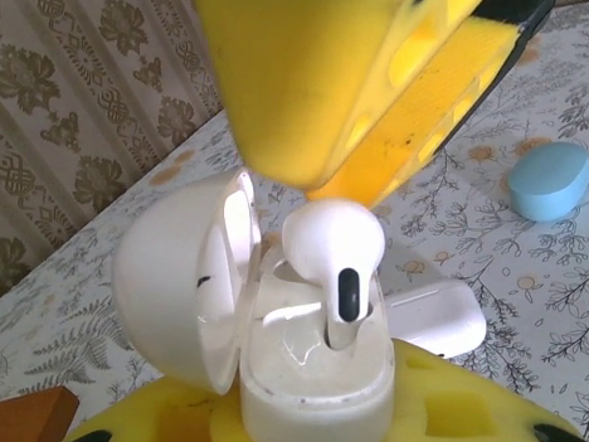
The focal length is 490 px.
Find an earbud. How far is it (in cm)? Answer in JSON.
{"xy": [331, 236], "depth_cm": 7.2}
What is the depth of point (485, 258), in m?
0.29
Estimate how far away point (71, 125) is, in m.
0.55
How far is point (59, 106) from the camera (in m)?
0.54
